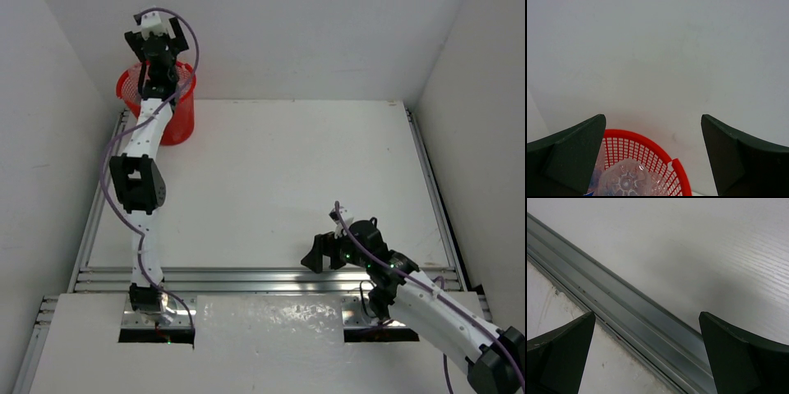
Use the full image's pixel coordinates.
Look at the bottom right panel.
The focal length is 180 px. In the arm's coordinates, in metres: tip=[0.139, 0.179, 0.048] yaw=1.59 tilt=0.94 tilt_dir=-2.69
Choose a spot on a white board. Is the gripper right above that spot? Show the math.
White board: at (539, 300)
Going straight down, the gripper lands at: (673, 307)
Offset right in the image ≈ -0.261 m
Offset up in the image ≈ -0.001 m
Image right, in the arm's axes = (cos(yaw), sin(yaw)) = (cos(1.59), sin(1.59)) = (-0.019, 1.000)
Image up, in the arm's axes = (-sin(yaw), cos(yaw)) = (-1.000, -0.019)
Move = offset right × image right + offset up × image up = -0.261 × (-0.019, 1.000) + (-0.001) × (-1.000, -0.019) = (0.006, -0.261) m
New position = tip + move = (0.139, 0.179) + (0.006, -0.261) = (0.145, -0.082) m
Distance to move = √(0.006² + (-0.261)²) = 0.261 m
Lined up (within 0.02 m)? 0.261 ≥ 0.02, so no
